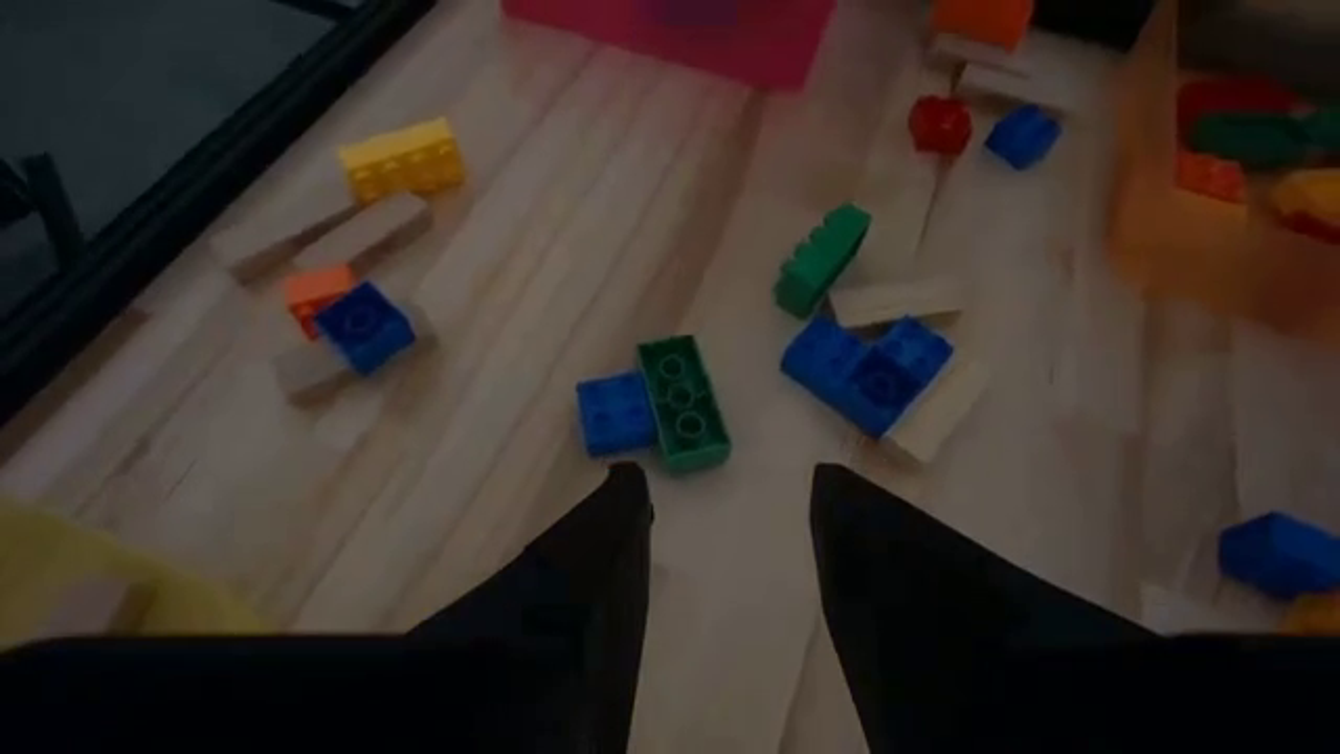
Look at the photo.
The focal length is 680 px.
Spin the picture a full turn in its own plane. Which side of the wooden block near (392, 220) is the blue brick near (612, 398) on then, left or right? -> right
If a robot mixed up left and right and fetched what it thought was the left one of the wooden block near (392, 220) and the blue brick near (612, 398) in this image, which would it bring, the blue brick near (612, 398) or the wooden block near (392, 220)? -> the blue brick
